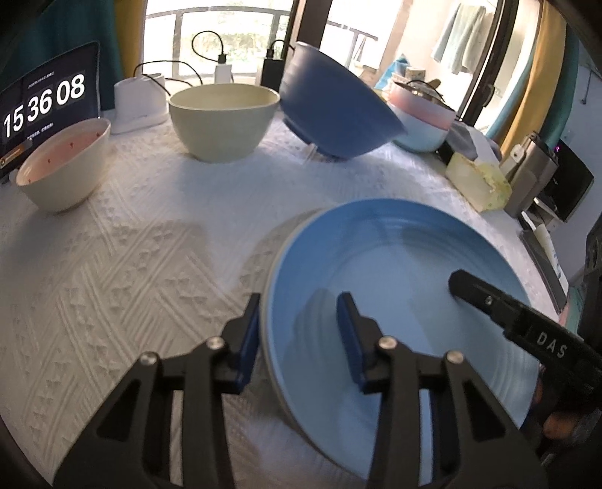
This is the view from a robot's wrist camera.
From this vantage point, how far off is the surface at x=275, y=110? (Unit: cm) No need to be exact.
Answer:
The surface at x=275, y=110 sits about 20 cm away.
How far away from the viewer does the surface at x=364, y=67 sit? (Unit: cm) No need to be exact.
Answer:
It's 161 cm away.
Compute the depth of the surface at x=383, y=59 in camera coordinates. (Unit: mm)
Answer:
Maybe 1543 mm.
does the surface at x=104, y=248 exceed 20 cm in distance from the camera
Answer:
Nope.
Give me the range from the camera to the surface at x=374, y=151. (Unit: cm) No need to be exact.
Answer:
Depth: 31 cm.
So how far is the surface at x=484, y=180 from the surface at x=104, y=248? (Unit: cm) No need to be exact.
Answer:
Close to 44 cm.
